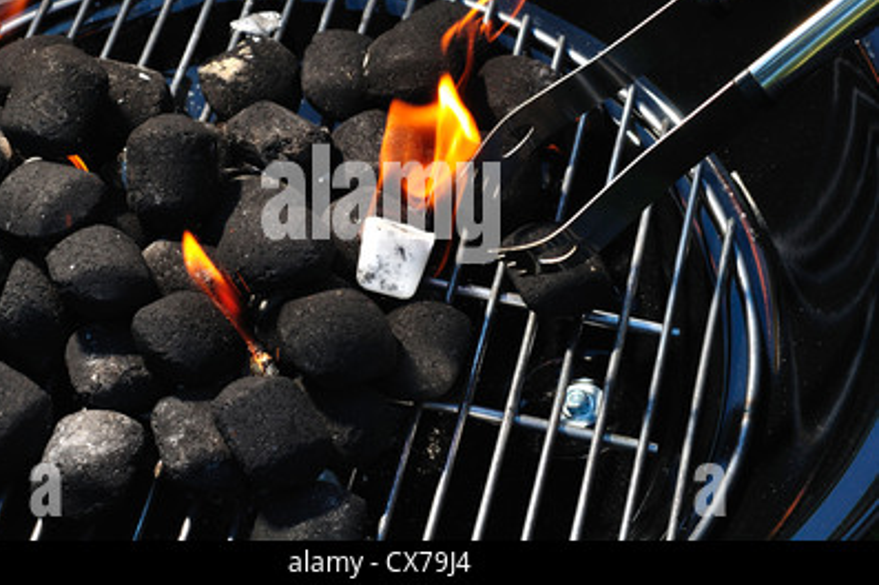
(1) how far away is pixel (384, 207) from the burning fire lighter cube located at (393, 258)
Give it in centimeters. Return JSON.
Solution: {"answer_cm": 2.7}
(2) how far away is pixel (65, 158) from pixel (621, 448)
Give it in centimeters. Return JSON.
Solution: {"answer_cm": 28.0}
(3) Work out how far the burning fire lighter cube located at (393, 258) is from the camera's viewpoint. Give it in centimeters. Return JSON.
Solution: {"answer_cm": 71.6}
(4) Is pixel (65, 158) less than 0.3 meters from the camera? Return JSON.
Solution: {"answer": false}
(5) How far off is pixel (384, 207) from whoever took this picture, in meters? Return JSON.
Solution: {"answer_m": 0.730}
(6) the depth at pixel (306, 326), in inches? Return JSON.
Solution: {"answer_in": 27.1}
